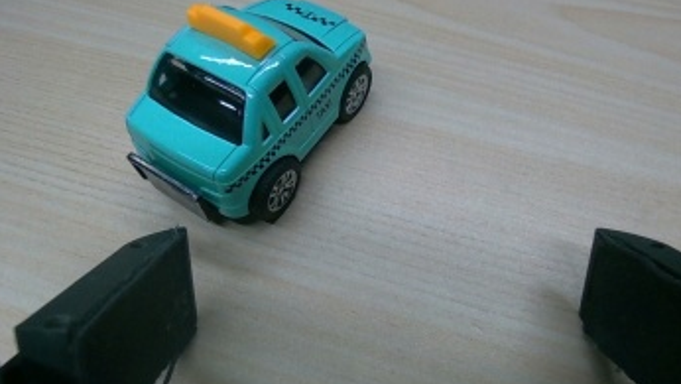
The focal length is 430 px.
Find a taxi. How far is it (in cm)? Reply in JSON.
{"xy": [248, 107], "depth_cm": 8.9}
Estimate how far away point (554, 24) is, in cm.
14.5
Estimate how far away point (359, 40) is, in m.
0.112
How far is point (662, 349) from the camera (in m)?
0.068
